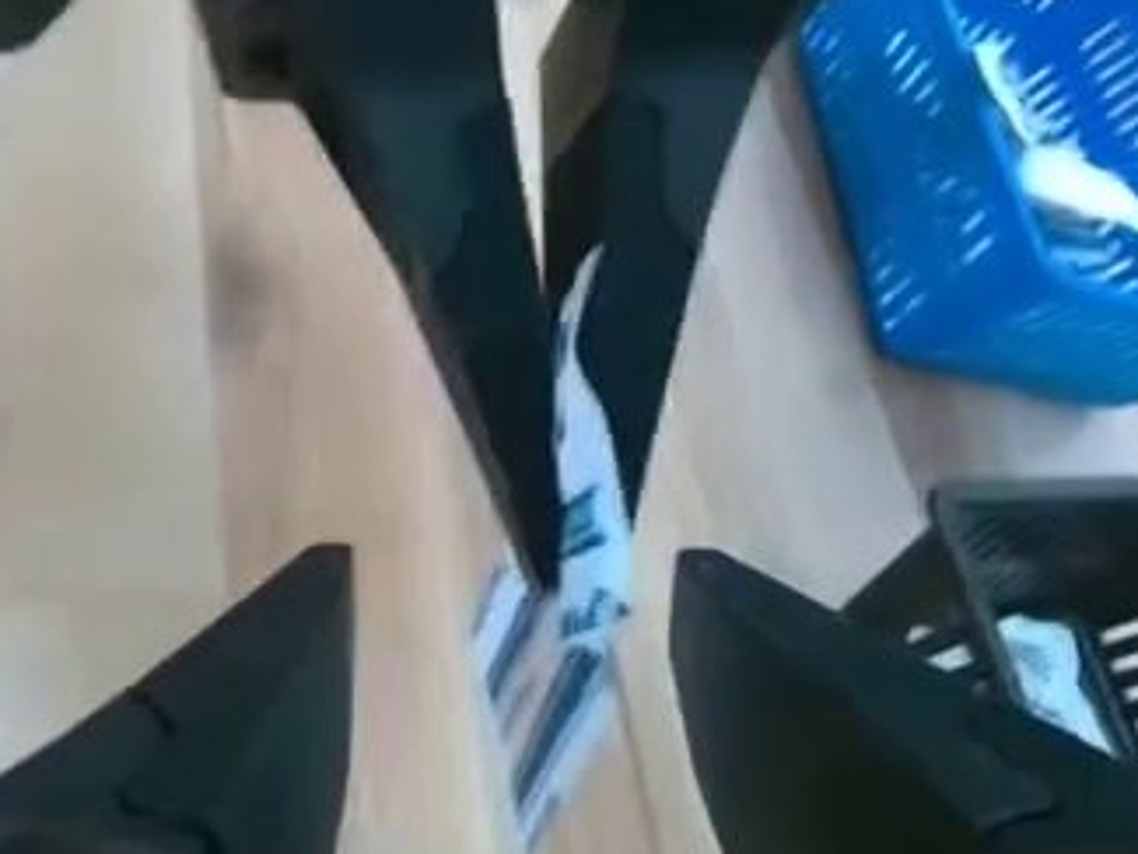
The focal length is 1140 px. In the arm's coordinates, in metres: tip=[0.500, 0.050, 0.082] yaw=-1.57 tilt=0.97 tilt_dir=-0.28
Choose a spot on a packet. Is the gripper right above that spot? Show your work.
Packet: pixel (572, 593)
Spot straight below the gripper: (257, 791)
Gap right in the image ≈ 0.009 m
Gap up in the image ≈ 0.003 m
Image right, in the arm's axes = (cos(yaw), sin(yaw)) = (cos(-1.57), sin(-1.57)) = (0.001, -1.000)
Image up, in the arm's axes = (-sin(yaw), cos(yaw)) = (1.000, 0.001)
Move = gap right * image right + gap up * image up = 0.009 * (0.001, -1.000) + 0.003 * (1.000, 0.001) = (0.003, -0.009) m
Target = tip + move = (0.500, 0.050) + (0.003, -0.009) = (0.503, 0.041) m
Length of the move = sqrt(0.003^2 + (-0.009)^2) = 0.009 m
Lined up (within 0.02 m)? 0.009 < 0.02, so yes
